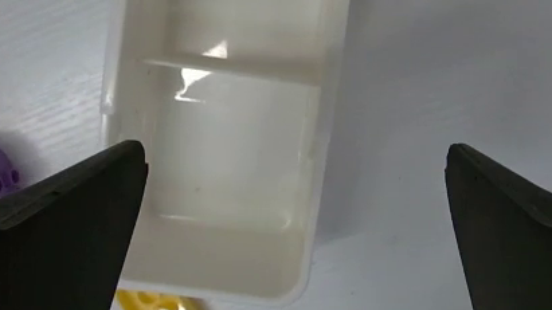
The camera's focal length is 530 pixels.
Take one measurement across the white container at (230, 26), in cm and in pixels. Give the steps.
Actual span ~ 9.6 cm
Opposite edges: (115, 14), (342, 38)
Apparent span = sqrt((342 - 115)**2 + (38 - 14)**2) = 228 px
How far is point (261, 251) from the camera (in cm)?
26.8
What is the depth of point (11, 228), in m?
0.085
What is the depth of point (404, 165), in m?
0.292
